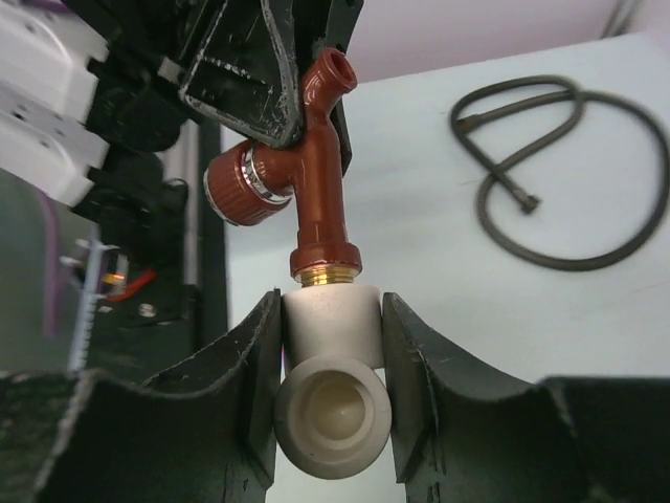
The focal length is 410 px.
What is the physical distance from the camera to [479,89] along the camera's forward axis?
23.96 inches

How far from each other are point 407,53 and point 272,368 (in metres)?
0.69

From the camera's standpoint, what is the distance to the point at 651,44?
64.3 cm

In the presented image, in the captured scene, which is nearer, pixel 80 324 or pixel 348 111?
pixel 80 324

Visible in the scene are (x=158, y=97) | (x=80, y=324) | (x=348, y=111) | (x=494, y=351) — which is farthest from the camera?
(x=348, y=111)

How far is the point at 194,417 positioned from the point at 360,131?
1.926ft

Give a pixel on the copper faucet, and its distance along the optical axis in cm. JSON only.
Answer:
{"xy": [318, 199], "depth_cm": 15.5}

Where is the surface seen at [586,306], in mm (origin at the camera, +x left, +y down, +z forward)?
(-255, 54, 419)

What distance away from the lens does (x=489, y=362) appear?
0.40 metres

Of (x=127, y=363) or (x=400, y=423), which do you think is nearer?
(x=400, y=423)

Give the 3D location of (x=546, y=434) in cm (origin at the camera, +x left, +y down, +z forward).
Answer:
(-1.9, 1.7, 3.7)

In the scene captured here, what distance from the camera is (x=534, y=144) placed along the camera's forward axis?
1.765 feet

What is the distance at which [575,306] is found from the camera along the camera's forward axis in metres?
0.42

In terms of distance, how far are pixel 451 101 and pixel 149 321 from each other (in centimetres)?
51.3

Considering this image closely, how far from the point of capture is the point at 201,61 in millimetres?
202

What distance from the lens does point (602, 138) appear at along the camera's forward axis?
545 mm

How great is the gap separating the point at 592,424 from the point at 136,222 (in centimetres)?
43.4

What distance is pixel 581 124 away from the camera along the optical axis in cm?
56.4

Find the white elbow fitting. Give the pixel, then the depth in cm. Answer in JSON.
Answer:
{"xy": [333, 403], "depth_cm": 12.2}
